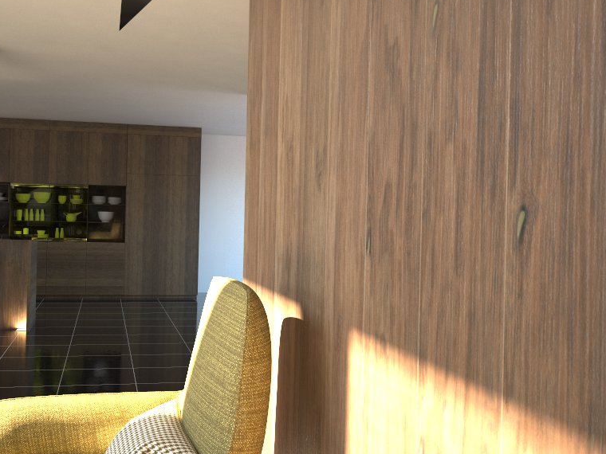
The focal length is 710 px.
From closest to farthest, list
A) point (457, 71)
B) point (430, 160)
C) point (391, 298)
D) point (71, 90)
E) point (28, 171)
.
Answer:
point (457, 71) < point (430, 160) < point (391, 298) < point (71, 90) < point (28, 171)

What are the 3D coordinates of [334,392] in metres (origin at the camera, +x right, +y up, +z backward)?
(0.08, -0.43, -1.86)

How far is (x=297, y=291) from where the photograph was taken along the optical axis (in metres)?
2.23

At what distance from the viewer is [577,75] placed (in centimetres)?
94

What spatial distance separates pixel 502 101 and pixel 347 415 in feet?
3.12

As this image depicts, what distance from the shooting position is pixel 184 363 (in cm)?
616

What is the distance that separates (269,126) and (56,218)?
355 inches

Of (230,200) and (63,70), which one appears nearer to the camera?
(63,70)

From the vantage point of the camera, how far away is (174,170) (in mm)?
10930

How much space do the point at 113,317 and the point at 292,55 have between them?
7.05 meters

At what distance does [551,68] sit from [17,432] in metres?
1.96

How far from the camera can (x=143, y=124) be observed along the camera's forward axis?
35.4ft

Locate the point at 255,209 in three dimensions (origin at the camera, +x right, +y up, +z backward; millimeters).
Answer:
(-193, 70, -2862)

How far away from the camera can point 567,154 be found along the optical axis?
0.96m

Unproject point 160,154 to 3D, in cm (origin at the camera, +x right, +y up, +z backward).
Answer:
(-221, 113, -1087)

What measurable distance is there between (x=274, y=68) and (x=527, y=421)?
1.83m

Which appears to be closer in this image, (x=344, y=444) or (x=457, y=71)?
(x=457, y=71)

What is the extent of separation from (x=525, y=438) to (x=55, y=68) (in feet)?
21.5

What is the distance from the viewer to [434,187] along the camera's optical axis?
4.35 ft

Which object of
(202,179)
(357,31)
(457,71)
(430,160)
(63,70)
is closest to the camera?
(457,71)

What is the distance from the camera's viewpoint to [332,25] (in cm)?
194

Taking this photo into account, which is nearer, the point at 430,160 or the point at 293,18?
the point at 430,160

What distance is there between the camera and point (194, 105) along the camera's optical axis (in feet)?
29.0
